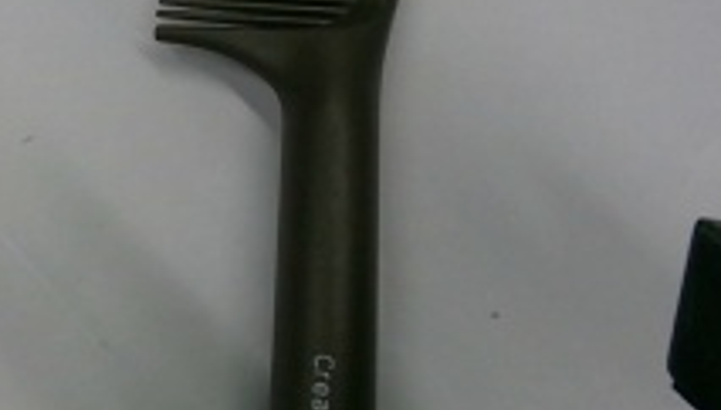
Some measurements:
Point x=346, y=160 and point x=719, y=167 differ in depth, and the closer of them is point x=346, y=160.
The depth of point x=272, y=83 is 14.1 cm.
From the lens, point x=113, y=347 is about 13.6 cm away.
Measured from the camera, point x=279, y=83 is 14.1 cm away.
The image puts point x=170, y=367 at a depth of 13.8 cm.
